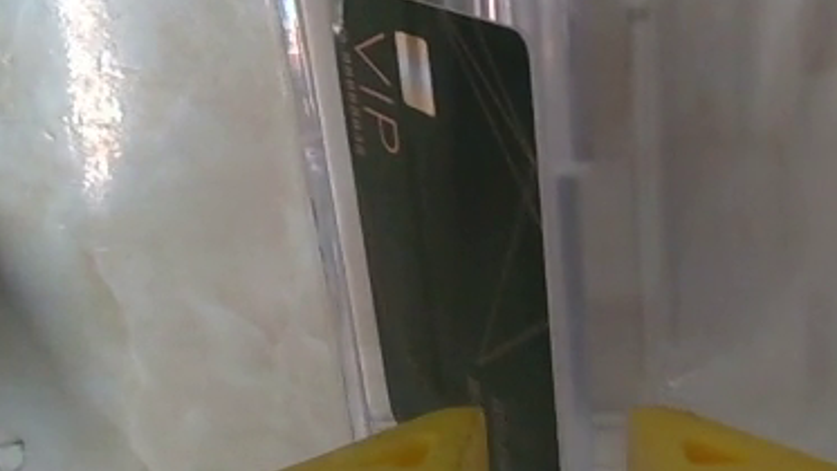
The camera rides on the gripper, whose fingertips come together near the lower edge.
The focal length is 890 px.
<question>How far are the tips of the gripper jaws from the dark credit card @ (452, 243)?
A. 0.039 m B. 0.074 m C. 0.021 m</question>
<answer>A.</answer>
